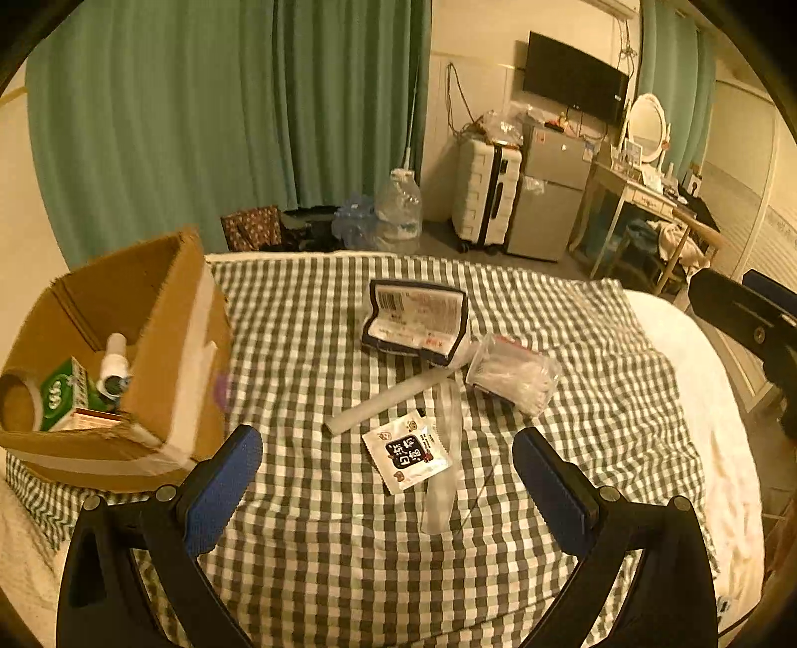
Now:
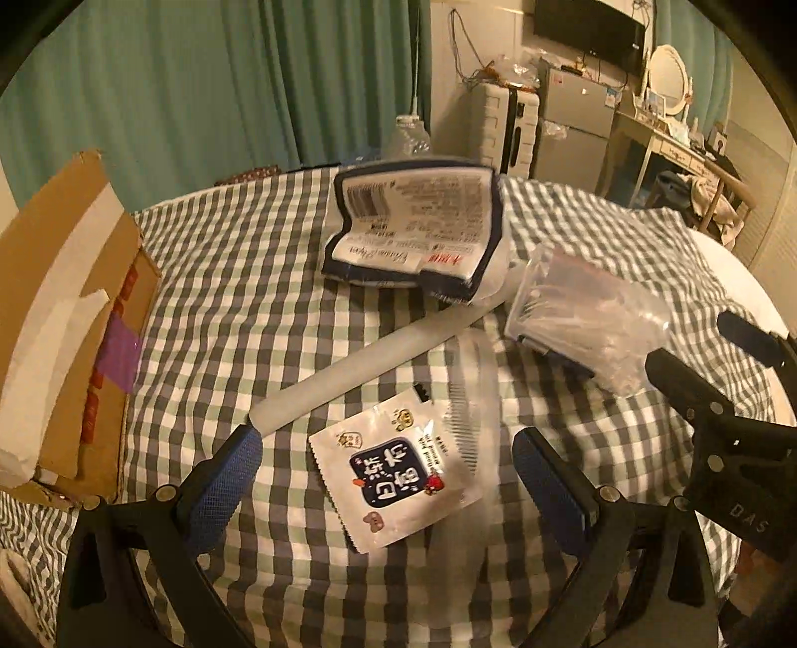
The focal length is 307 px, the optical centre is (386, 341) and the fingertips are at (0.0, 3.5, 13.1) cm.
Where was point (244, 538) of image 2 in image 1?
[323, 494]
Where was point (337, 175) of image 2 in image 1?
[372, 280]
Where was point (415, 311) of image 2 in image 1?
[416, 368]
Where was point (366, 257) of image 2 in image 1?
[389, 336]
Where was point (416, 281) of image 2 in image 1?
[418, 353]
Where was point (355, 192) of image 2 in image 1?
[384, 294]
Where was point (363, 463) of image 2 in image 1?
[392, 447]
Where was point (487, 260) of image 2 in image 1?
[457, 345]
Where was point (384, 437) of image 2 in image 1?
[402, 434]
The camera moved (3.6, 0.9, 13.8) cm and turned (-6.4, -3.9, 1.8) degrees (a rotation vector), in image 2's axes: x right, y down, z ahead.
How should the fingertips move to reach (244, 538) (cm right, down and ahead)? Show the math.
Match in image 1: (323, 494)
Lens distortion: too large to triangulate
Depth ≈ 11.6 cm
Right of the camera ≈ -7.0 cm
Down from the camera ≈ 9.7 cm
Offset = (right, down, depth) - fingertips = (-7.0, 9.7, 11.6) - (0.0, 3.5, 13.1) = (-7.0, 6.2, -1.5) cm
Between the fingers? no
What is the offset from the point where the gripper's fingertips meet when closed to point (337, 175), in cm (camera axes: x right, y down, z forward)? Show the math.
Match in image 1: (372, 280)
Lens distortion: too large to triangulate
Depth ≈ 18.3 cm
Right of the camera ≈ -3.3 cm
Down from the camera ≈ -11.2 cm
Offset = (right, down, depth) - fingertips = (-3.3, -11.2, 18.3) - (0.0, 3.5, 13.1) = (-3.3, -14.7, 5.2) cm
Between the fingers? no
